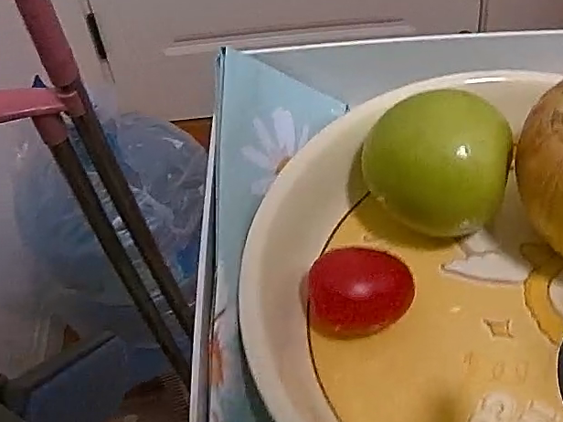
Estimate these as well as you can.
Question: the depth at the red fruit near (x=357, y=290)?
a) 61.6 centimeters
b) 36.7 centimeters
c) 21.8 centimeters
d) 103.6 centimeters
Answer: c

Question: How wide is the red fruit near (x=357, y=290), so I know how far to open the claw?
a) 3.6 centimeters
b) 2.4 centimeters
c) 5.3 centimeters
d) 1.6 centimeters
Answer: a

